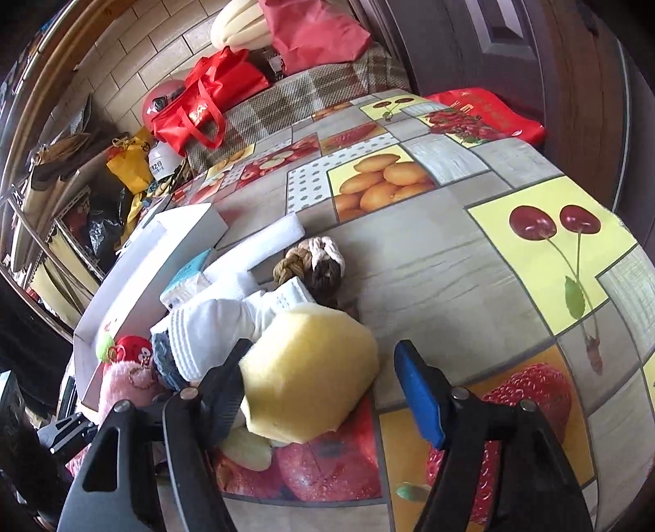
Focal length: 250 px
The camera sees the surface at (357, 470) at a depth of 3.8 in.
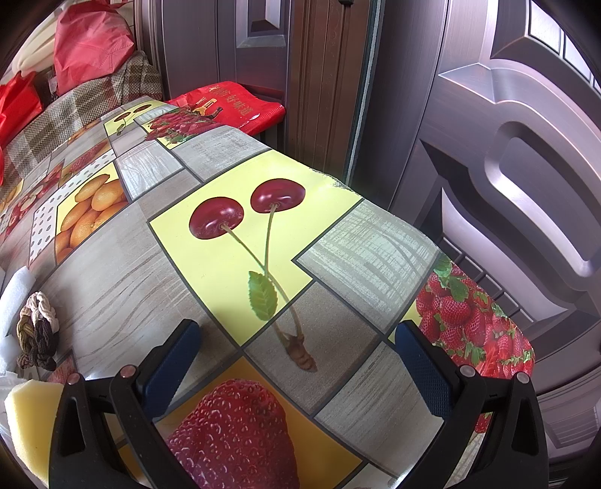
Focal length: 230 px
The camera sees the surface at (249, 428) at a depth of 3.2 in.
